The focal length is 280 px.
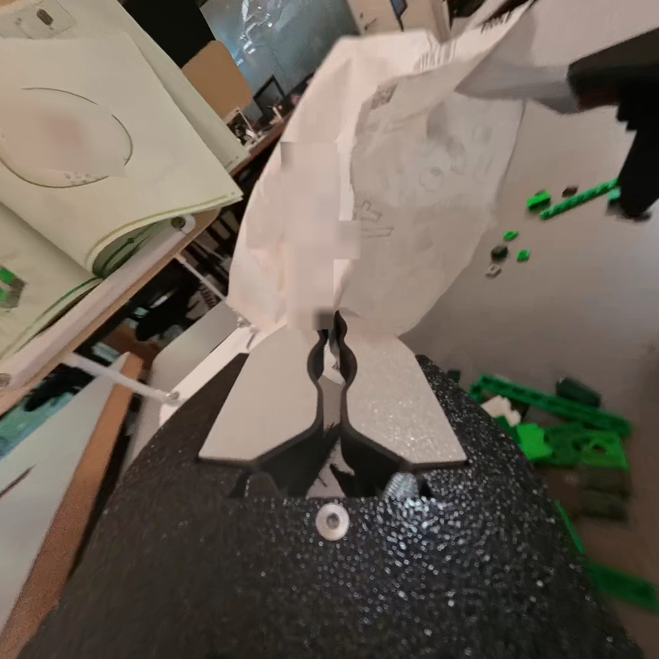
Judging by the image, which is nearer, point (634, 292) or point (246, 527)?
point (246, 527)

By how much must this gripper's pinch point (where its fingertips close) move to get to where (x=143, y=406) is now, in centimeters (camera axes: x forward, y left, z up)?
(30.5, 30.1, -13.5)

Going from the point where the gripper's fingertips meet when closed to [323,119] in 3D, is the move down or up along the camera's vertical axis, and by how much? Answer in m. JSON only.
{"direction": "up", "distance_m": 0.111}

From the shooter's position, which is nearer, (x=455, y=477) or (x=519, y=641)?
(x=519, y=641)

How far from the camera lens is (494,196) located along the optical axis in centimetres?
14.0

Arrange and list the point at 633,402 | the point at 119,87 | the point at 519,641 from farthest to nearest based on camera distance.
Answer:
the point at 119,87, the point at 633,402, the point at 519,641

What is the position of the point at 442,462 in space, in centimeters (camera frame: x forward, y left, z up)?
(6.4, -2.6, -3.0)

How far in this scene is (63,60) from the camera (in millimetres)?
218

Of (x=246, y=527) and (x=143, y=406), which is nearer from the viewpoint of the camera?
(x=246, y=527)

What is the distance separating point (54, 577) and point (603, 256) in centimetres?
52.1

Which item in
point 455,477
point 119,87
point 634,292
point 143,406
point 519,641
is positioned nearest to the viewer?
point 519,641

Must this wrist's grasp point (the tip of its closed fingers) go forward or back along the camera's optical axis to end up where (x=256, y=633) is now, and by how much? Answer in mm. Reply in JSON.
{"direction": "back", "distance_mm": 106}

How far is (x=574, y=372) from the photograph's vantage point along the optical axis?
158mm

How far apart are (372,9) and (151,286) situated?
3855 mm

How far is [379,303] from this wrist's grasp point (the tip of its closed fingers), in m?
0.025

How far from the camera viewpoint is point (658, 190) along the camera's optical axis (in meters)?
0.118

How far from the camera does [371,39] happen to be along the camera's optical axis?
152 mm

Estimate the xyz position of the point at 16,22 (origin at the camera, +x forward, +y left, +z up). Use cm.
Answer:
(21.2, 24.0, 23.6)

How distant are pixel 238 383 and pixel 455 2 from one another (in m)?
3.184

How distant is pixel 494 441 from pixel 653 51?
11.4 centimetres

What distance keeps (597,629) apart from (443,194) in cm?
14.2

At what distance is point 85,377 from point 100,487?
163.3cm

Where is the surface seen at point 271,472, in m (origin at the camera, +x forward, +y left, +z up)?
(0.066, 0.014, -0.034)

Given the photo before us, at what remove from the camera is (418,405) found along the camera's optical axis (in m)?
0.077

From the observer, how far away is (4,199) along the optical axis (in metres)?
0.204

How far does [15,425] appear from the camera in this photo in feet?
8.796

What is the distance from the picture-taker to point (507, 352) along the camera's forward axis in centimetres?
18.5
